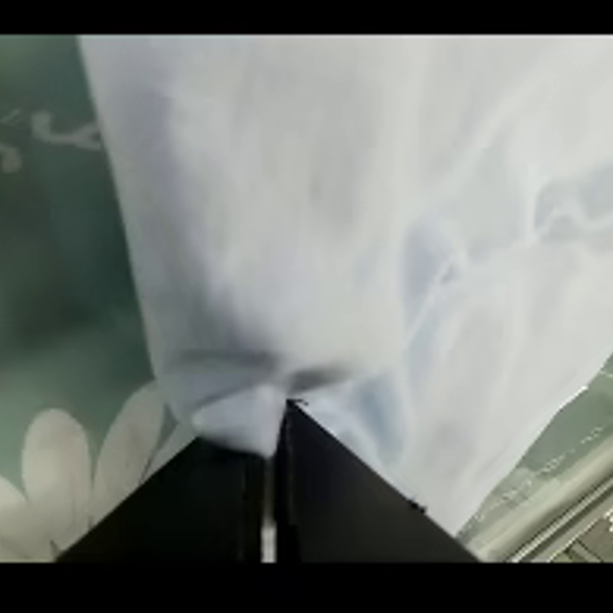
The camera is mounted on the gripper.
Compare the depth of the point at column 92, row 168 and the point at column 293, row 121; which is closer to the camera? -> the point at column 92, row 168
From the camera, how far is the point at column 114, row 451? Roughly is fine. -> 17 cm
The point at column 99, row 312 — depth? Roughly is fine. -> 14 cm
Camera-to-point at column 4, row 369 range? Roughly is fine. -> 14 cm
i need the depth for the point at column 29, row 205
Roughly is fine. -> 12 cm
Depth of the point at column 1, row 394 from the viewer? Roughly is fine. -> 14 cm
